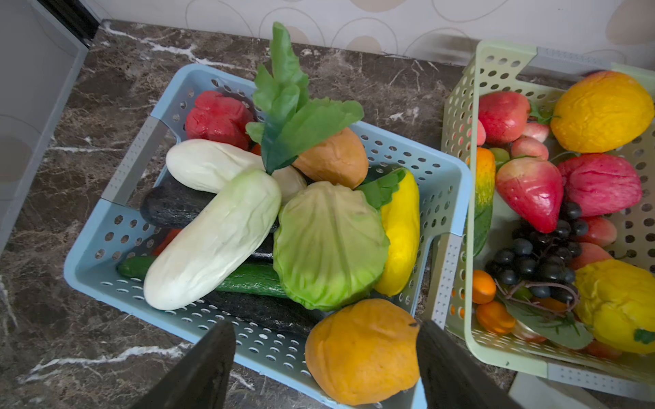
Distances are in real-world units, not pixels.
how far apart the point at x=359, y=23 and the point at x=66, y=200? approximately 43.2 cm
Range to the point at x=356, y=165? approximately 20.9 cm
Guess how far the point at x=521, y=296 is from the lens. approximately 23.3 cm
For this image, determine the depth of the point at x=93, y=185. approximately 28.1 cm
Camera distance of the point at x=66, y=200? approximately 27.6 cm
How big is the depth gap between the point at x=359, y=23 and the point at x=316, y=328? approximately 14.7 cm
